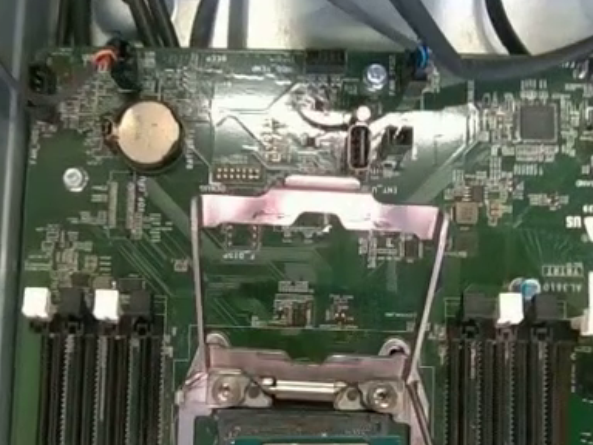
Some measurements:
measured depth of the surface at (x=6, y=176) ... 18.8 cm
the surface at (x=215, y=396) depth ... 17.8 cm
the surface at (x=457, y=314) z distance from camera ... 19.3 cm
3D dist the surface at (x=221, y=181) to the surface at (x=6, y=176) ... 6.6 cm
